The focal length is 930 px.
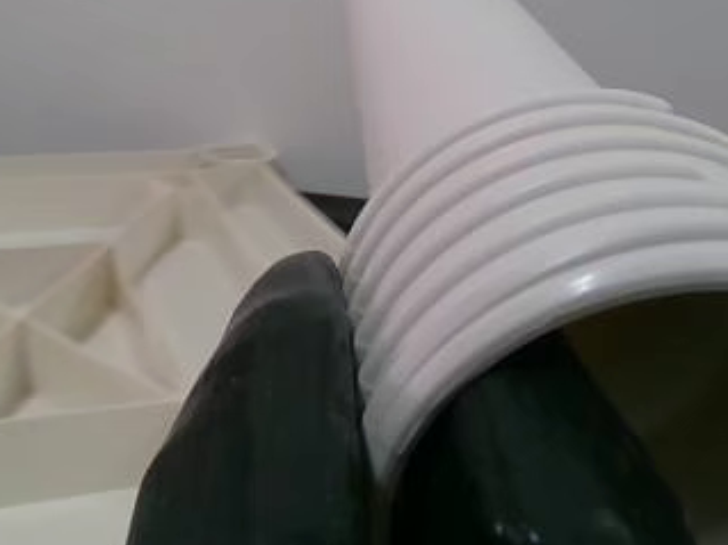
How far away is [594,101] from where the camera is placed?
0.083m

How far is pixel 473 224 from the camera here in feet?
0.230

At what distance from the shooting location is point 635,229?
2.53 inches

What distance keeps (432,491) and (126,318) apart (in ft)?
1.171

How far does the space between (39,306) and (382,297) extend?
335 mm

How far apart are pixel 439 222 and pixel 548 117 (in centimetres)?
1.4

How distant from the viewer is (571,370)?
0.064 meters

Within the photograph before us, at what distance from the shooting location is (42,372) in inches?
13.77

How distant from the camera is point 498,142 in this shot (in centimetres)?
7.6

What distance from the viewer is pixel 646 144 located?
0.249 ft

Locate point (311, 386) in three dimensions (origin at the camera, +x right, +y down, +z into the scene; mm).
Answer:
(-4, 7, 62)

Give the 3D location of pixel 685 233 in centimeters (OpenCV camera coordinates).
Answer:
(2.2, -0.3, 6.4)

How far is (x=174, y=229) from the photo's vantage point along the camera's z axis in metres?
0.514

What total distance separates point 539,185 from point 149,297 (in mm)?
372

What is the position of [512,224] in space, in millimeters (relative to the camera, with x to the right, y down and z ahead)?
(11, -4, 68)

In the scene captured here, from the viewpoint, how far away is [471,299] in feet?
0.213
